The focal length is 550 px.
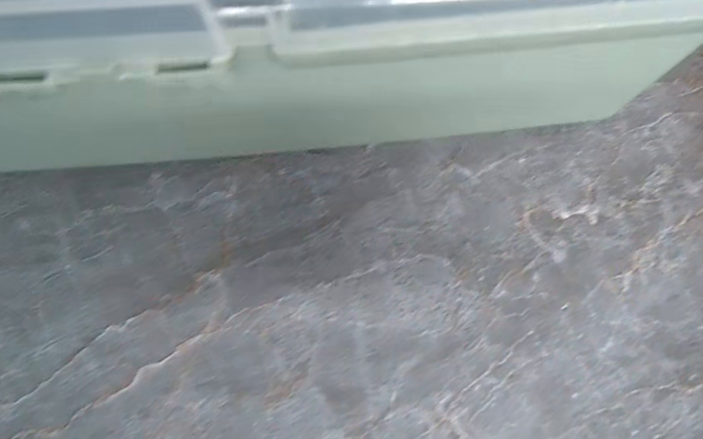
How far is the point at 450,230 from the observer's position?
9.89 inches

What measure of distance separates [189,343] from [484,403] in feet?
0.412

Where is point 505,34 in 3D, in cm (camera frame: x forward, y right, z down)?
(15.4, 4.5, -5.0)

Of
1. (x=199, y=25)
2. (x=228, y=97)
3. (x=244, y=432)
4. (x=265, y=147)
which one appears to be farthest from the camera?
(x=265, y=147)

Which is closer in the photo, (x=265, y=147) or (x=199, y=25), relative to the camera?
(x=199, y=25)

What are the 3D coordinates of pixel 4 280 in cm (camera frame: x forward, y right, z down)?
(25.1, -14.6, 2.3)

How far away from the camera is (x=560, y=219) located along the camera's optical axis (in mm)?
251

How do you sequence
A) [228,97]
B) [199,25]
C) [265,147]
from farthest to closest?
[265,147], [228,97], [199,25]

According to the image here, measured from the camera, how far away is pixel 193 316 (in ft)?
0.801

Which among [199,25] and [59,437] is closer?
[199,25]

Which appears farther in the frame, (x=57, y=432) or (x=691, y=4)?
(x=57, y=432)

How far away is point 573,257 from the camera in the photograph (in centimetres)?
24.6

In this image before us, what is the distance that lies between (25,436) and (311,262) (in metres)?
0.128

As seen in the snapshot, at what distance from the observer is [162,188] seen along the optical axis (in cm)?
26.0

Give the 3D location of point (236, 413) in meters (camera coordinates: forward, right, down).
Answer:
(0.234, -0.045, 0.073)

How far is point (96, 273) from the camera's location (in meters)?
0.250

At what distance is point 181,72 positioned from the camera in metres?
0.159

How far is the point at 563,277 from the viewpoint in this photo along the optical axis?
24.4 centimetres

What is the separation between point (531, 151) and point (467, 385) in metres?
0.107

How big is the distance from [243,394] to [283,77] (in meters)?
0.126

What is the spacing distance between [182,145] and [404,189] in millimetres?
98

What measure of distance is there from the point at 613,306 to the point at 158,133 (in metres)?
0.205

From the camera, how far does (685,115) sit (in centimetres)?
26.4
